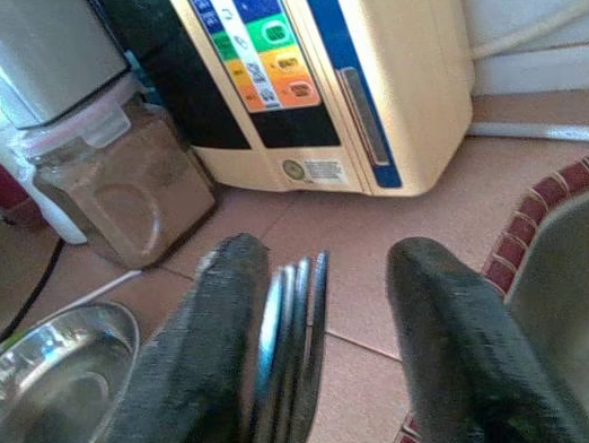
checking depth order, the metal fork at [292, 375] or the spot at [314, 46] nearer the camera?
the metal fork at [292, 375]
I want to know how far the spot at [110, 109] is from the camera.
0.346 m
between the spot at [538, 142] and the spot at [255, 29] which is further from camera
the spot at [538, 142]
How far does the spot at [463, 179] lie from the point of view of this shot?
0.331 m
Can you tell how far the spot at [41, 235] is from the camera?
0.571 m
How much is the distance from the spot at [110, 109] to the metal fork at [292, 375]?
0.313 m
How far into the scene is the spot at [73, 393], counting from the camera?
0.320 m
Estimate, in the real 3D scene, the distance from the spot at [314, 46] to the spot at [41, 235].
0.477 m
